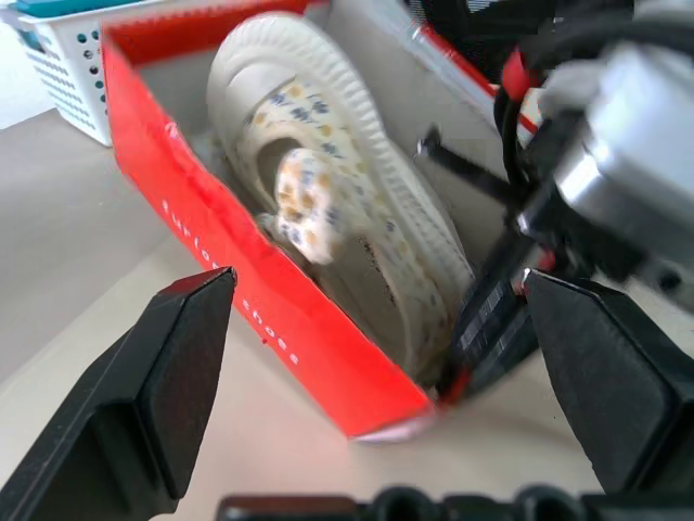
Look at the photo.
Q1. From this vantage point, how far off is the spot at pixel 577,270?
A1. ~136 millimeters

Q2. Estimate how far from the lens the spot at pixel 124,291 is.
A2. ~298 millimeters

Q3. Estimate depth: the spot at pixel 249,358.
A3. ~247 millimeters

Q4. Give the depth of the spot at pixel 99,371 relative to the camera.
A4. ~64 millimeters

